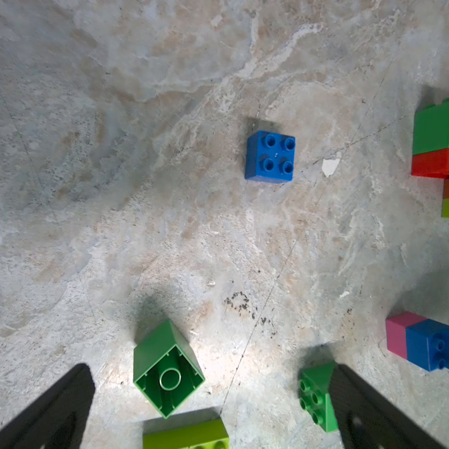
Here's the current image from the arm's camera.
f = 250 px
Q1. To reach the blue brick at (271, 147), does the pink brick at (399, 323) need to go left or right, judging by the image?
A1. Left.

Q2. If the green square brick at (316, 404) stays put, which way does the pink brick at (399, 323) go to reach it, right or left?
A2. Left.

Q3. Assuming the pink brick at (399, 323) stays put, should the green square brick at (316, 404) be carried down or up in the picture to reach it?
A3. Up.

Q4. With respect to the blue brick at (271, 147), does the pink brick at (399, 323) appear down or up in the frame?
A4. Down.

